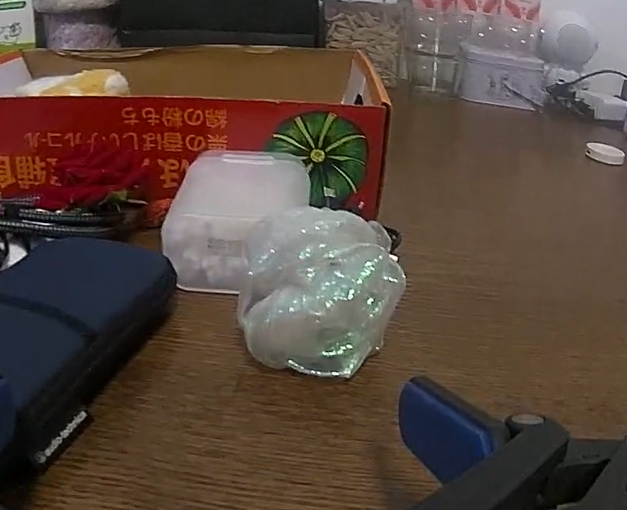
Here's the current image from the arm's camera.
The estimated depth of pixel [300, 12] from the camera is 0.682 metres.
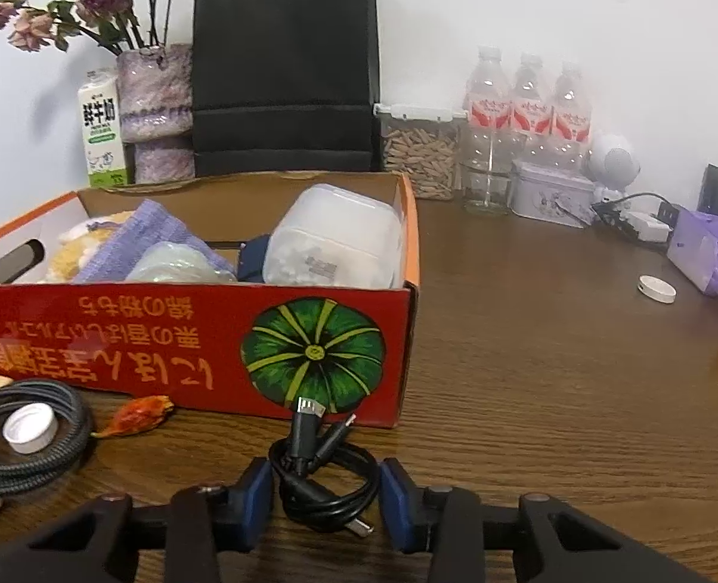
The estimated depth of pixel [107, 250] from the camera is 0.269 metres.
